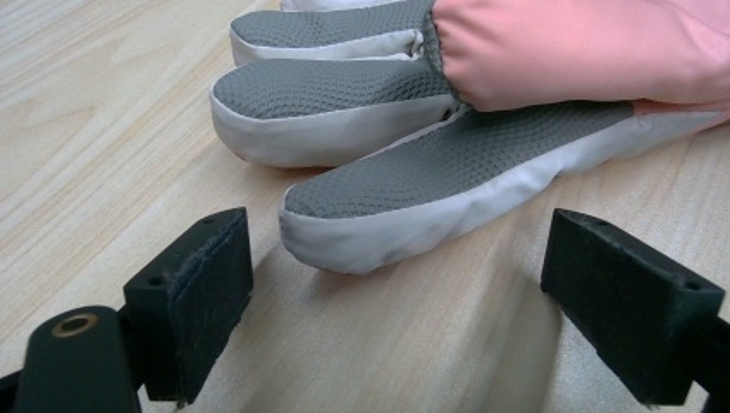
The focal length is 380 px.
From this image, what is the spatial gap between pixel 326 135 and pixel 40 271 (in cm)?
8.9

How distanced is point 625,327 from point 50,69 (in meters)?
0.198

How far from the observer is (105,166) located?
0.121m

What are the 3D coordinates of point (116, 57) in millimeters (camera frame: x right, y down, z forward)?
(-97, -58, 145)

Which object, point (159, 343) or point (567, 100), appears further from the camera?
point (567, 100)

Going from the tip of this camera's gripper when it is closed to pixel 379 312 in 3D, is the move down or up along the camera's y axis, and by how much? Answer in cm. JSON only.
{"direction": "down", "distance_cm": 2.1}

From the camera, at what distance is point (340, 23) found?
0.378 feet

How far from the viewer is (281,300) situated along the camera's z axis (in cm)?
10.2

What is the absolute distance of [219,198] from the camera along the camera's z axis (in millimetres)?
116

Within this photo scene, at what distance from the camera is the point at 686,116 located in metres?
0.105

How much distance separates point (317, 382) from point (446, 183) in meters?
0.058

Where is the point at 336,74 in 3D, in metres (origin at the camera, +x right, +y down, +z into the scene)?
(-0.008, -0.036, 0.102)

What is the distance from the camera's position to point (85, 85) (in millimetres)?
138

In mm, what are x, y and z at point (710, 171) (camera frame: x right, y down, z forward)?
(114, -12, 123)

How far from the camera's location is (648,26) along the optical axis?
86 mm

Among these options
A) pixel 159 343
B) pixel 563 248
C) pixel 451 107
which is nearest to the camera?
pixel 159 343

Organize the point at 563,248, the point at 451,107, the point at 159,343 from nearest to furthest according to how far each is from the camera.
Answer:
the point at 159,343
the point at 563,248
the point at 451,107

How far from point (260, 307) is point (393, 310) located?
0.036m

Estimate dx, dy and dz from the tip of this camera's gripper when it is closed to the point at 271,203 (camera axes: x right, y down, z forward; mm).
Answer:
(-39, -8, 2)

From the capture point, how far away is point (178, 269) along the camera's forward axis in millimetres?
63

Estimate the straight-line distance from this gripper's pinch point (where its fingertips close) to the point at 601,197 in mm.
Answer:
67

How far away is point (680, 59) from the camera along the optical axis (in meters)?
0.088

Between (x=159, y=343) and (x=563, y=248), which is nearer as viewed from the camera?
(x=159, y=343)

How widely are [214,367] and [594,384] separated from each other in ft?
0.315

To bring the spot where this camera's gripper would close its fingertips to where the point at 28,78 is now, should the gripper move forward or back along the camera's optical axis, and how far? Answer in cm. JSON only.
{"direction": "forward", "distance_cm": 2.6}

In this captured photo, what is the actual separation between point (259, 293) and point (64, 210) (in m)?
0.068
